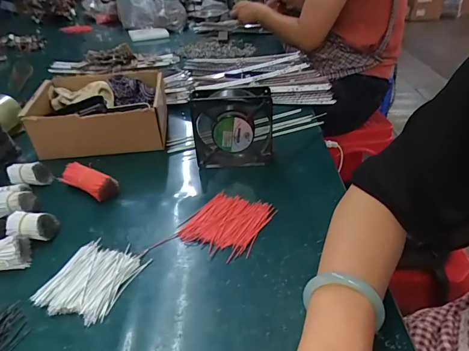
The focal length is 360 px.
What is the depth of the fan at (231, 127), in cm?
55.9
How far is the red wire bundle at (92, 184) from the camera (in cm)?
52.9
